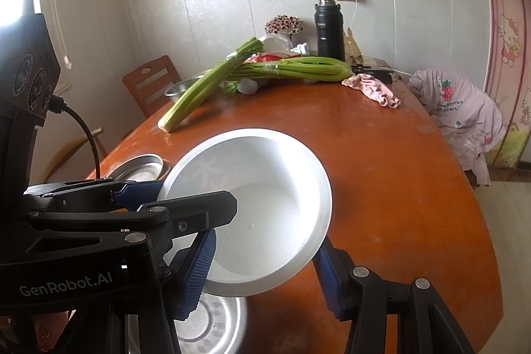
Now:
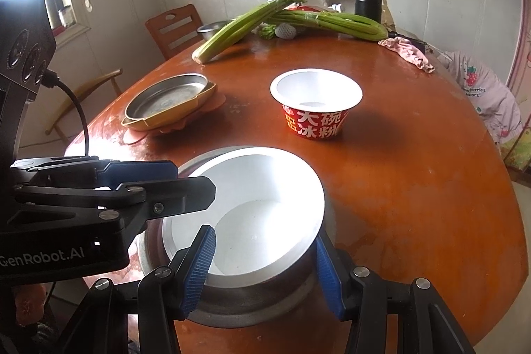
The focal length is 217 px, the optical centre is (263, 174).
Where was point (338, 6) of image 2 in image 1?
[303, 46]
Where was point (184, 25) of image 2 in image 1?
[160, 78]
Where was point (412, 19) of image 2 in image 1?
[380, 44]
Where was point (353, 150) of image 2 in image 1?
hidden
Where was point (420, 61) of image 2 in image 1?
[384, 97]
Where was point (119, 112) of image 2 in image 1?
hidden
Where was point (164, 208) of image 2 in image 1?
on the gripper
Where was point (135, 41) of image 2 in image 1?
[115, 96]
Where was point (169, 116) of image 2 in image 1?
hidden
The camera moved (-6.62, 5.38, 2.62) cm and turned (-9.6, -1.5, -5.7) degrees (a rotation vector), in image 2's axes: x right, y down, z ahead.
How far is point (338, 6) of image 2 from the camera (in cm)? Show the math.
Match in image 1: (303, 46)
Lens distortion: too large to triangulate
Estimated depth ≈ 65.0 cm
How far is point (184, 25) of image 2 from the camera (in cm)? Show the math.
Match in image 1: (160, 78)
Lens distortion: too large to triangulate
Estimated depth ≈ 103.3 cm
